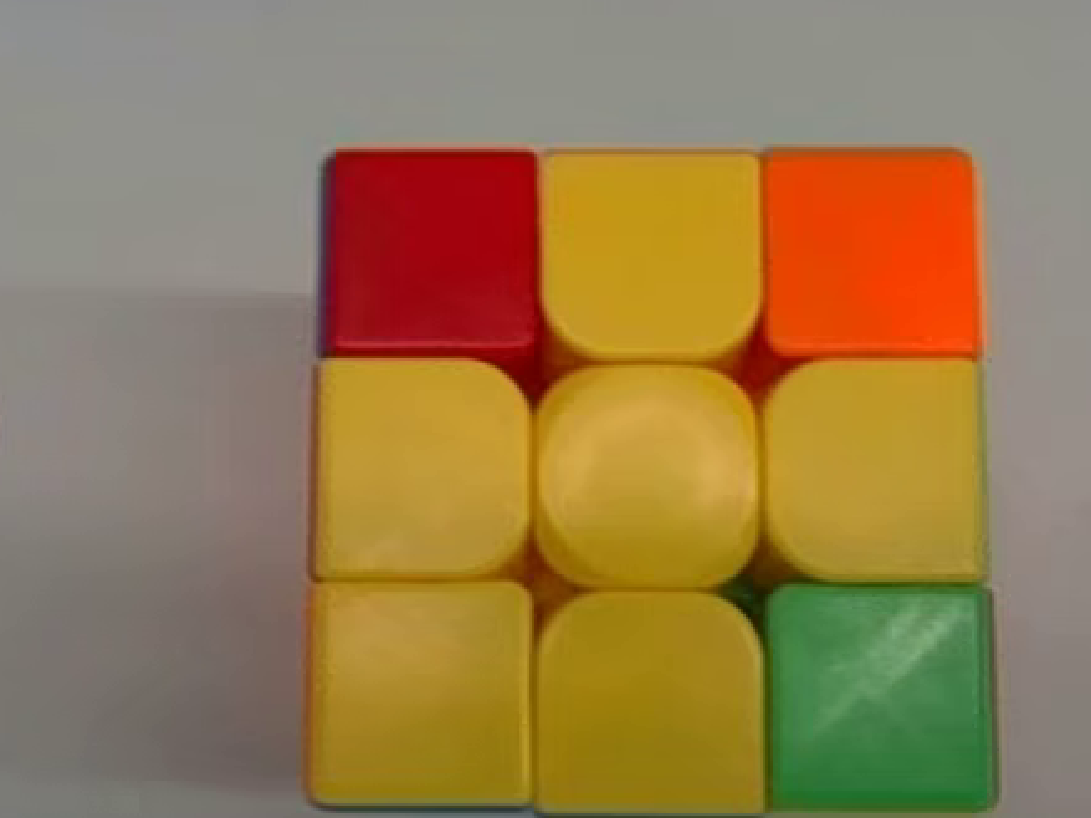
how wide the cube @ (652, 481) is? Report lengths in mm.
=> Probably around 19 millimetres.
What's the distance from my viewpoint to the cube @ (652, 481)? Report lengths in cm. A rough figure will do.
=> Somewhere near 14 centimetres.
